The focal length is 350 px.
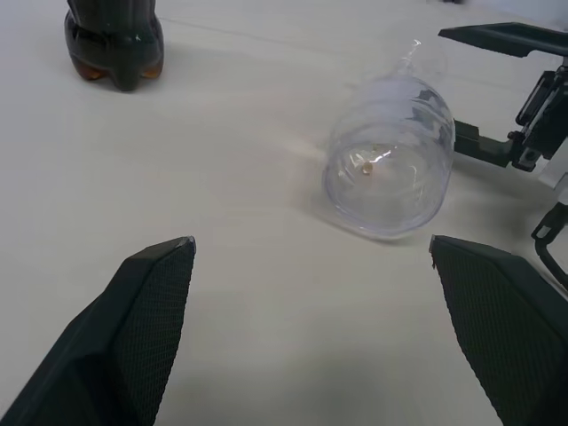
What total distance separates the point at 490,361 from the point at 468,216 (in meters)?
0.166

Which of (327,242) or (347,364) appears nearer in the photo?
(347,364)

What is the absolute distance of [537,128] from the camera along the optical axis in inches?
7.91

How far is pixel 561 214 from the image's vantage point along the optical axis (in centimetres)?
20.1

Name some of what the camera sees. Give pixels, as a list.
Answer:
- glass [391,172]

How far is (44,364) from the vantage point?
5.8 cm

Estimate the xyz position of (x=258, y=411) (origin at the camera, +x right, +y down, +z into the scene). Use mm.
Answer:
(-8, 59, 103)

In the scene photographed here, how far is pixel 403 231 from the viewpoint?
7.97 inches

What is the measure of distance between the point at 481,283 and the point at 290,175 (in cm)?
14.5

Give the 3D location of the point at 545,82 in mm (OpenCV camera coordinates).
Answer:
(148, -75, 196)

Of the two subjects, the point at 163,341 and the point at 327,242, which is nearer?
the point at 163,341

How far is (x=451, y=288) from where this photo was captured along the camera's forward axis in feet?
0.301

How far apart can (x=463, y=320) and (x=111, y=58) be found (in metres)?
0.226

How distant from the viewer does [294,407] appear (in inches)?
4.41

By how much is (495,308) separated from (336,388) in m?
0.067

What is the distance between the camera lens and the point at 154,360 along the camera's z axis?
0.072 meters

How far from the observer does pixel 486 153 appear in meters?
0.239

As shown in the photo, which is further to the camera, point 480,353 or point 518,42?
point 518,42
